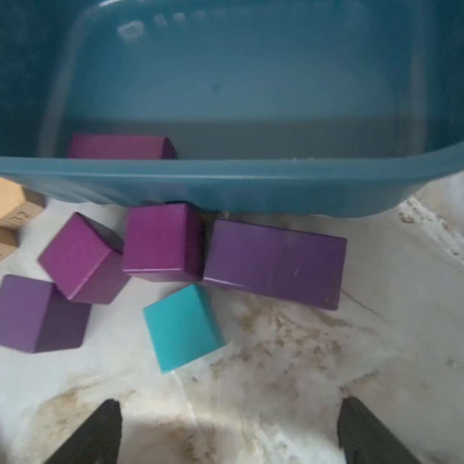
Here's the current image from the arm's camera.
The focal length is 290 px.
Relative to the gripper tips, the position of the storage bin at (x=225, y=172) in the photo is higher.
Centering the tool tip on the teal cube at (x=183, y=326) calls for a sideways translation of 0.9 inches left.
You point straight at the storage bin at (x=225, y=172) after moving 0.1 inches left and 2.7 inches up.
